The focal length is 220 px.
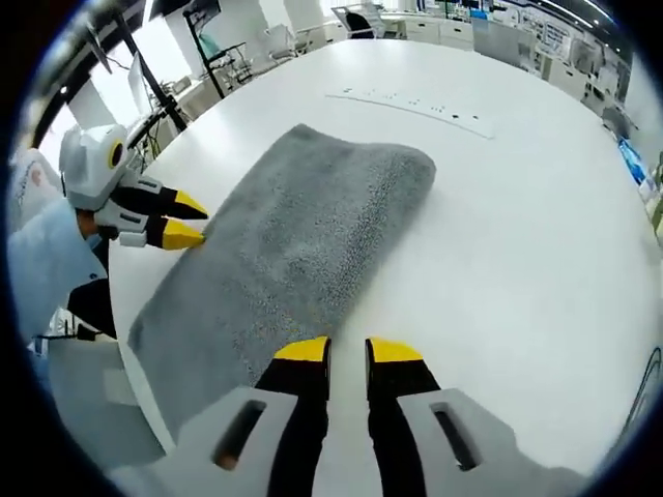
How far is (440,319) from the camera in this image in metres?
0.134

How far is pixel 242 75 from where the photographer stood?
2.084m

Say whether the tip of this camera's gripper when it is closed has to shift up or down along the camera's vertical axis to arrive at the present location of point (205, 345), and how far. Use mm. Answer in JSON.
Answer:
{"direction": "down", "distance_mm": 36}

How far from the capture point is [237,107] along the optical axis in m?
0.430

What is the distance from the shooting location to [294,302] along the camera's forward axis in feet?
0.485

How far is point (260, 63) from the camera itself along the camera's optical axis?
2122mm

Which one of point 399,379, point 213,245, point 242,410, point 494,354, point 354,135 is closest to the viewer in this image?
point 242,410

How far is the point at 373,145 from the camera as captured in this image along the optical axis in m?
0.186

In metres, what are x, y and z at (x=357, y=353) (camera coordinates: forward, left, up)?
(0.135, -0.012, -0.077)

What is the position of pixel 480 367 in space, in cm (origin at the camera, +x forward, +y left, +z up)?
(10.9, -9.7, -8.7)

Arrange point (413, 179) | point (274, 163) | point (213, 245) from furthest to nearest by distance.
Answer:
1. point (274, 163)
2. point (213, 245)
3. point (413, 179)

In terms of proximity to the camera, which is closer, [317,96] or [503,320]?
[503,320]

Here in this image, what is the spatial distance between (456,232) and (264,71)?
3.199 metres

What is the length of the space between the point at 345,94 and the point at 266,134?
154 mm

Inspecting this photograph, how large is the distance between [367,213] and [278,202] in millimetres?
88

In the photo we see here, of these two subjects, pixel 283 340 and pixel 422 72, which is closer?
pixel 283 340

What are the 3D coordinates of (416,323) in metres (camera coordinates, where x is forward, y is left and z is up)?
(0.136, -0.052, -0.057)

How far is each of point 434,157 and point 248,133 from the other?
30.6cm

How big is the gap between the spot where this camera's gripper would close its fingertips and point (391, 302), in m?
0.034

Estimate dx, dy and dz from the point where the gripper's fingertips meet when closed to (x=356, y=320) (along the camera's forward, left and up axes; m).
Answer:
(0.019, 0.000, 0.000)

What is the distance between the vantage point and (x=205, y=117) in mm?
480

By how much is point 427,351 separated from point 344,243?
0.096 m

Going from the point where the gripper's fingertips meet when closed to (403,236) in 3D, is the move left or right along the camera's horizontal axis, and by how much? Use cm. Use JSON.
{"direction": "right", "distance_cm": 3.9}

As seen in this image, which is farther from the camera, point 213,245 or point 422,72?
point 422,72

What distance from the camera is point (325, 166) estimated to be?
201 millimetres

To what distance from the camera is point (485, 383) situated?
0.335 feet

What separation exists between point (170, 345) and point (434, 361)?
243mm
